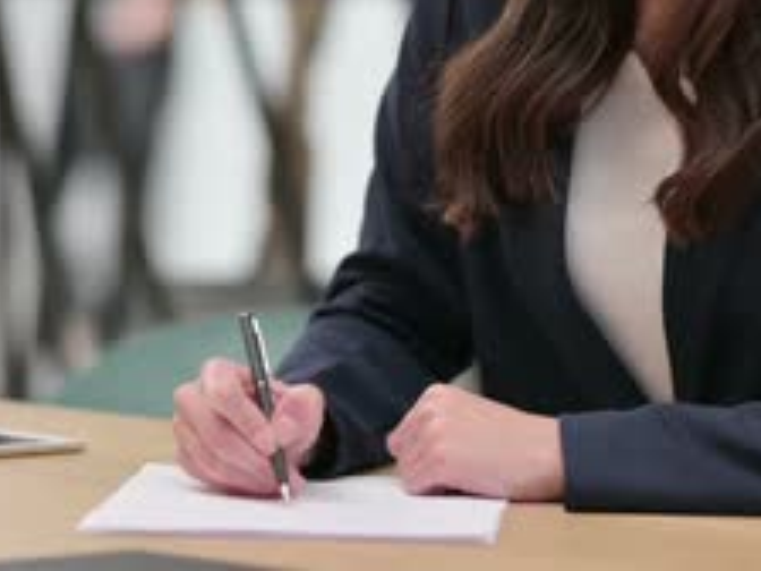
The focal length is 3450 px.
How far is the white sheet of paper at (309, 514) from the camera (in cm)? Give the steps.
Edges: (104, 498), (505, 506)
Actual span ≈ 23.6 cm
Span in the image = √((505 − 104)² + (506 − 498)²) = 401 px
Depth = focal length × actual span ÷ span in the image = 3450 × 23.6 ÷ 401 = 203.0 cm
